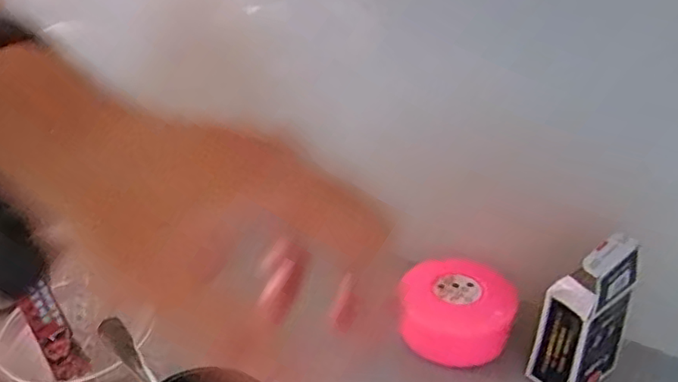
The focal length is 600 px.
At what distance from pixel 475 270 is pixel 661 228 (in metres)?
0.15

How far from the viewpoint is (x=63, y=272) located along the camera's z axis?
0.47m

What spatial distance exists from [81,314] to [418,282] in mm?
282

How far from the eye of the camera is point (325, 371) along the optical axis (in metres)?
0.50

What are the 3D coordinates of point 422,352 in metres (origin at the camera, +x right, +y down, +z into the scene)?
(0.069, 0.137, 0.520)

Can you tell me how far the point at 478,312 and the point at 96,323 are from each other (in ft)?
1.00

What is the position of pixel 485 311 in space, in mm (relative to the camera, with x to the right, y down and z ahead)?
(117, 98, 501)

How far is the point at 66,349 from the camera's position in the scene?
44.3 centimetres

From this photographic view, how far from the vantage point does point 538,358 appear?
48.6 cm

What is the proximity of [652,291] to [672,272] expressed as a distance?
0.02 metres

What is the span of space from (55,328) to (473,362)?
339 millimetres

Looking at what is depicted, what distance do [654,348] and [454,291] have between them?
170 millimetres

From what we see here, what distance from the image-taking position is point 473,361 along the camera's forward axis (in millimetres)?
508

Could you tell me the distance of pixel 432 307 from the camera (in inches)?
19.88

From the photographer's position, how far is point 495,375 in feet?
1.65

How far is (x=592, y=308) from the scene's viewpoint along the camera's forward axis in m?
0.43

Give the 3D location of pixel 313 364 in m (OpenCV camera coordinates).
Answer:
(-0.023, 0.145, 0.501)

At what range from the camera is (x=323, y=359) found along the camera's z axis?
50.6 cm
